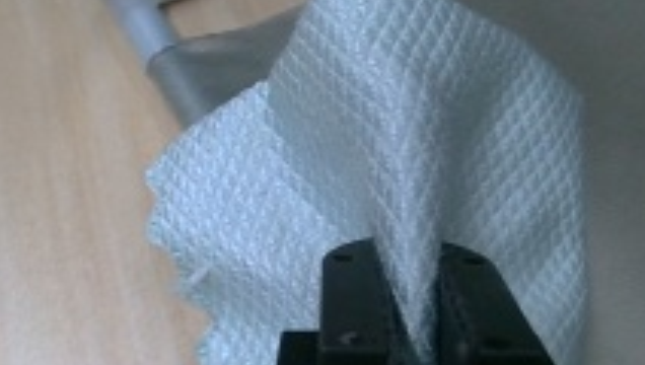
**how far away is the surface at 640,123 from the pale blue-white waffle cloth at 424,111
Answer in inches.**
3.4in

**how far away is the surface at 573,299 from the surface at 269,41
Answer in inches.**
4.1in

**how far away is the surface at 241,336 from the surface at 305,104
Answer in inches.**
1.5in

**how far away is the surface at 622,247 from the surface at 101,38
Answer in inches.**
5.5in

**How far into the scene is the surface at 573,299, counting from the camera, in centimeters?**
10.8cm

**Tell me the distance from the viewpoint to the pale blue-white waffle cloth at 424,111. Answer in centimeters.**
9.4cm

